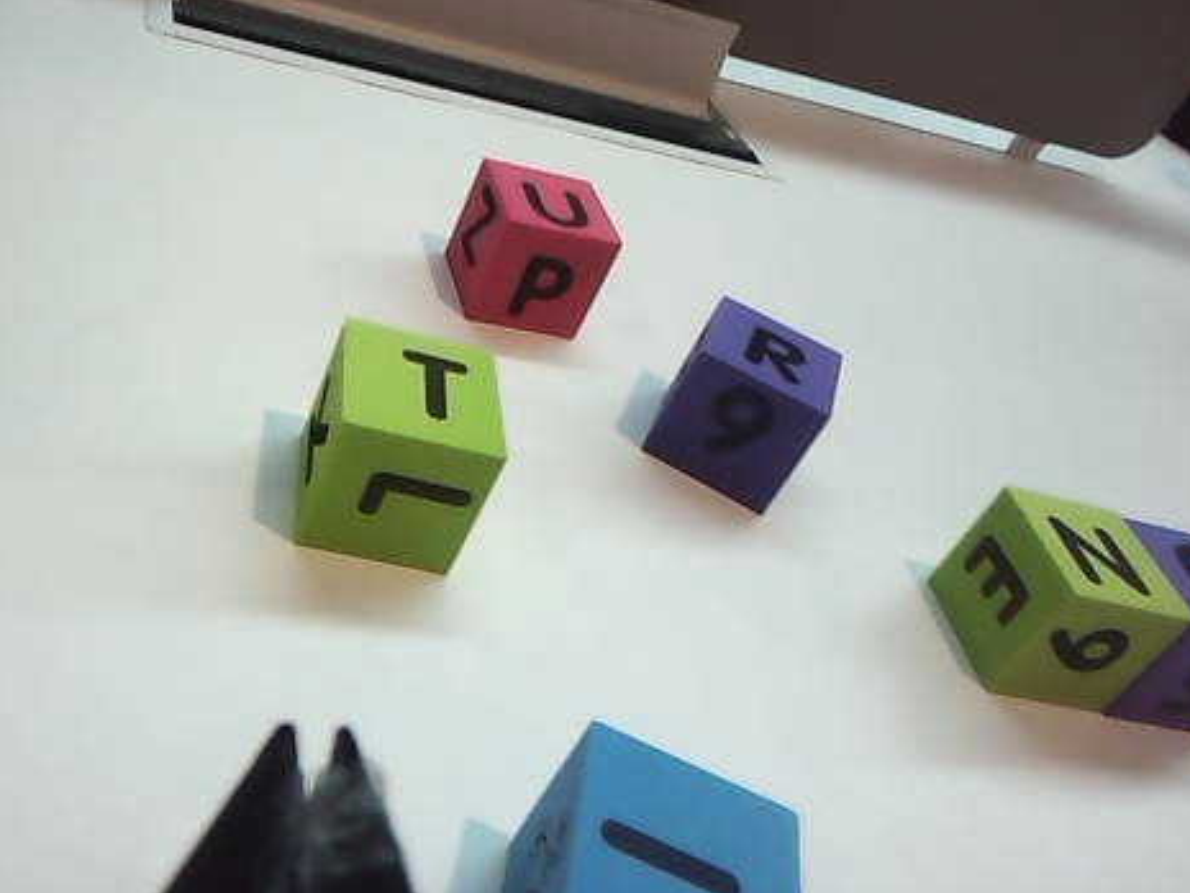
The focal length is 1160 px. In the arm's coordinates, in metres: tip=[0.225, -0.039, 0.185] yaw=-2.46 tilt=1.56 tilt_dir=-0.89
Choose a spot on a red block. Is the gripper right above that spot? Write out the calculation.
Red block: at (537, 239)
Where the gripper would land: below the picture
Offset right in the picture ≈ 0.085 m
Offset up in the picture ≈ 0.349 m
Picture right, in the arm's axes = (cos(yaw), sin(yaw)) = (cos(-2.46), sin(-2.46)) = (-0.777, -0.630)
Picture up, in the arm's axes = (-sin(yaw), cos(yaw)) = (0.630, -0.777)
Move = offset right × picture right + offset up × picture up = 0.085 × (-0.777, -0.630) + 0.349 × (0.630, -0.777) = (0.154, -0.325) m
Goal = tip + move = (0.225, -0.039) + (0.154, -0.325) = (0.379, -0.364) m
Distance to move = √(0.154² + (-0.325)²) = 0.360 m
Lined up (within 0.02 m)? 0.360 ≥ 0.02, so no
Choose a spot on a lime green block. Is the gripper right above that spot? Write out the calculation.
Lime green block: at (406, 432)
Where the gripper would land: below the picture
Offset right in the picture ≈ 0.034 m
Offset up in the picture ≈ 0.200 m
Picture right, in the arm's axes = (cos(yaw), sin(yaw)) = (cos(-2.46), sin(-2.46)) = (-0.777, -0.630)
Picture up, in the arm's axes = (-sin(yaw), cos(yaw)) = (0.630, -0.777)
Move = offset right × picture right + offset up × picture up = 0.034 × (-0.777, -0.630) + 0.200 × (0.630, -0.777) = (0.100, -0.177) m
Goal = tip + move = (0.225, -0.039) + (0.100, -0.177) = (0.325, -0.216) m
Distance to move = √(0.100² + (-0.177)²) = 0.203 m
Lined up (within 0.02 m)? 0.203 ≥ 0.02, so no
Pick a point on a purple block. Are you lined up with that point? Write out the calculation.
Purple block: at (752, 393)
Where the gripper would land: below the picture
Offset right in the picture ≈ 0.163 m
Offset up in the picture ≈ 0.285 m
Picture right, in the arm's axes = (cos(yaw), sin(yaw)) = (cos(-2.46), sin(-2.46)) = (-0.777, -0.630)
Picture up, in the arm's axes = (-sin(yaw), cos(yaw)) = (0.630, -0.777)
Move = offset right × picture right + offset up × picture up = 0.163 × (-0.777, -0.630) + 0.285 × (0.630, -0.777) = (0.053, -0.324) m
Goal = tip + move = (0.225, -0.039) + (0.053, -0.324) = (0.278, -0.363) m
Distance to move = √(0.053² + (-0.324)²) = 0.328 m
Lined up (within 0.02 m)? 0.328 ≥ 0.02, so no
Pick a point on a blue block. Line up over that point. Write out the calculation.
Blue block: at (634, 835)
Where the gripper would land: below the picture
Offset right in the picture ≈ 0.089 m
Offset up in the picture ≈ 0.094 m
Picture right, in the arm's axes = (cos(yaw), sin(yaw)) = (cos(-2.46), sin(-2.46)) = (-0.777, -0.630)
Picture up, in the arm's axes = (-sin(yaw), cos(yaw)) = (0.630, -0.777)
Move = offset right × picture right + offset up × picture up = 0.089 × (-0.777, -0.630) + 0.094 × (0.630, -0.777) = (-0.010, -0.129) m
Goal = tip + move = (0.225, -0.039) + (-0.010, -0.129) = (0.215, -0.168) m
Distance to move = √((-0.010)² + (-0.129)²) = 0.129 m
Lined up already (within 0.02 m)? 0.129 ≥ 0.02, so no
